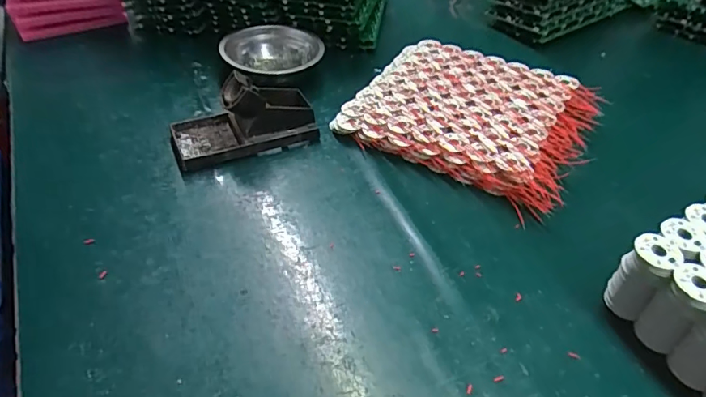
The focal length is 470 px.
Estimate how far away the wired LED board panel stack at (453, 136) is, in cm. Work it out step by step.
Edge pixels: (347, 101), (561, 204)
True span ≈ 28.1 cm
Span in the image = √((561 - 347)² + (204 - 101)²) = 237 px
Distance = focal length · true span / span in the image = 470 · 28.1 / 237 = 55.7 cm
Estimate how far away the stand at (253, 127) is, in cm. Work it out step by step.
Edge pixels: (170, 140), (312, 107)
True span ≈ 15.5 cm
Span in the image = √((312 - 170)² + (140 - 107)²) = 146 px
Distance = focal length · true span / span in the image = 470 · 15.5 / 146 = 49.9 cm
